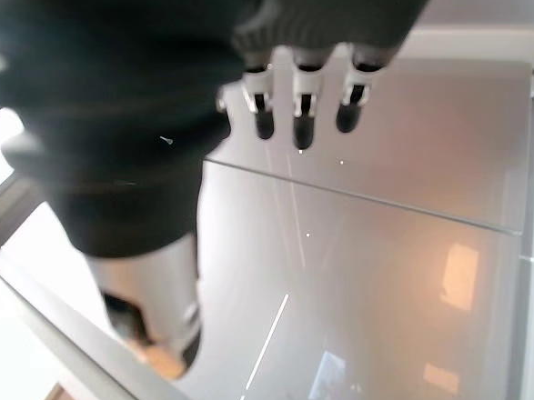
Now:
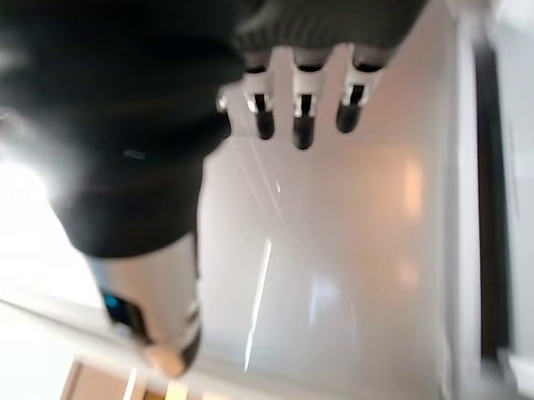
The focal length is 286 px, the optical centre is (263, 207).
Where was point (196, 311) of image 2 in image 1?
on the gripper
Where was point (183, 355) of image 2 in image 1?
on the gripper
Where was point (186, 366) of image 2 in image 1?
on the gripper
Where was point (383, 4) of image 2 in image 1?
on the gripper
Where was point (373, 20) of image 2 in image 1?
on the gripper
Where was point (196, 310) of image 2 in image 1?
on the gripper
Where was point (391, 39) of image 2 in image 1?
on the gripper
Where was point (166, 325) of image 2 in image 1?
on the gripper
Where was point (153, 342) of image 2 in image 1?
on the gripper
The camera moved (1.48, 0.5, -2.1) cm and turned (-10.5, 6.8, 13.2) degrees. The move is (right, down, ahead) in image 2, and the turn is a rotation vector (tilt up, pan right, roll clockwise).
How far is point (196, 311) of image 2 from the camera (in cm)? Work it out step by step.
Match in image 1: it moves with the camera, so can't triangulate
Depth: about 9.5 cm
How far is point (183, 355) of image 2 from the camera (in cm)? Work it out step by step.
Match in image 1: it moves with the camera, so can't triangulate
Depth: about 9.9 cm
